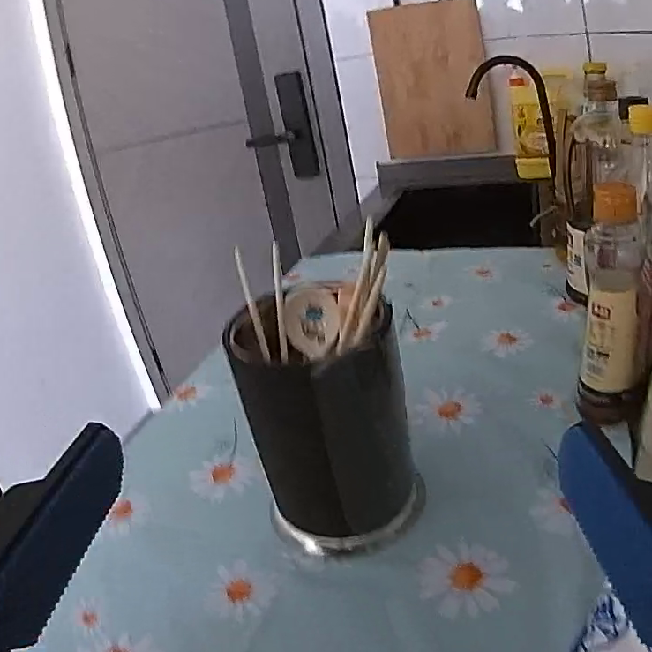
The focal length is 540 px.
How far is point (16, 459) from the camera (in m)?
1.415
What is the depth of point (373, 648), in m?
0.272
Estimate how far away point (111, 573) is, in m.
0.350
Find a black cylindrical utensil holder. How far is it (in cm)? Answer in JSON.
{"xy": [331, 420], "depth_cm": 30.6}
